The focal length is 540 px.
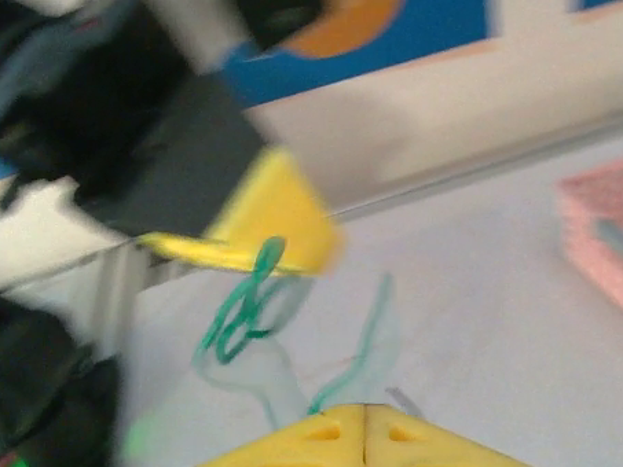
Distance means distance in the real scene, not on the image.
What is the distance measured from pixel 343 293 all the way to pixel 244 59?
288 mm

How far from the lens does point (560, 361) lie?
40.2 centimetres

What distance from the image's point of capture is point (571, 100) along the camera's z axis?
0.72 m

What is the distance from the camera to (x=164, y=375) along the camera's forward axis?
1.648 feet

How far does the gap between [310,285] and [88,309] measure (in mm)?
253

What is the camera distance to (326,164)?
2.311 ft

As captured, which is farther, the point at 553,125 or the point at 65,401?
the point at 553,125

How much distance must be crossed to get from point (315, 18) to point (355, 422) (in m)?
0.18

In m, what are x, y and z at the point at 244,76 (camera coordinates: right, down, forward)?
(-0.076, -0.179, 0.626)

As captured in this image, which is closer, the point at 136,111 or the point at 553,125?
the point at 136,111

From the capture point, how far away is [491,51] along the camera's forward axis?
66.4 centimetres

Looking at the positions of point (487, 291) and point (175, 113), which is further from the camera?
point (487, 291)

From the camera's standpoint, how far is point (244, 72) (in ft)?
2.05

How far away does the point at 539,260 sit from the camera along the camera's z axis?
0.50 m

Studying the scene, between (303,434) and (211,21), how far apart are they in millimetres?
167

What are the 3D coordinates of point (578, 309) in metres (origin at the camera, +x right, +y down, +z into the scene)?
(0.226, 0.065, 0.438)

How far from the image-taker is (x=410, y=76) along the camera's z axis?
2.172 ft

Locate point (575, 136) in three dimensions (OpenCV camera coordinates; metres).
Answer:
(0.353, -0.130, 0.695)

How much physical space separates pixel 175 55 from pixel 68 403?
0.32m

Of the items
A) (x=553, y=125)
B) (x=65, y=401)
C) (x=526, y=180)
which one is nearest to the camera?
(x=65, y=401)

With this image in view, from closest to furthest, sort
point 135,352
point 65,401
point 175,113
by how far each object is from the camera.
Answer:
point 175,113, point 65,401, point 135,352

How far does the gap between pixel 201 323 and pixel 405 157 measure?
34.8 cm

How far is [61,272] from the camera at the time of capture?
694 millimetres
